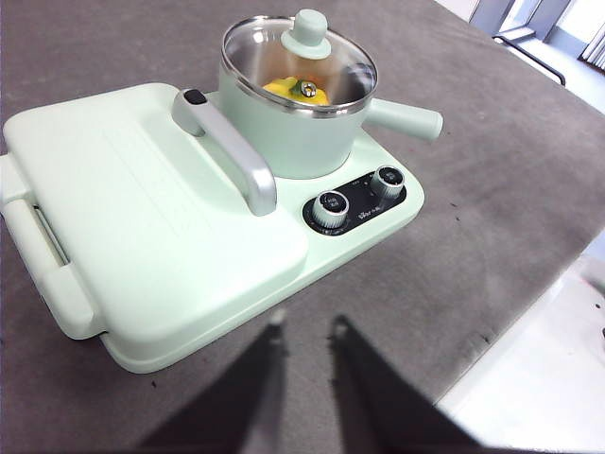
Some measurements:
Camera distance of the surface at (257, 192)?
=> About 34 centimeters
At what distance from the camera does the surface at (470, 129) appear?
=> About 68 centimeters
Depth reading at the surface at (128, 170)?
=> About 36 centimeters
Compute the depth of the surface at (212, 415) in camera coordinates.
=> About 8 centimeters
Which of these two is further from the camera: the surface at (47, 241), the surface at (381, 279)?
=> The surface at (381, 279)
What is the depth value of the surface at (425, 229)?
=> About 52 centimeters
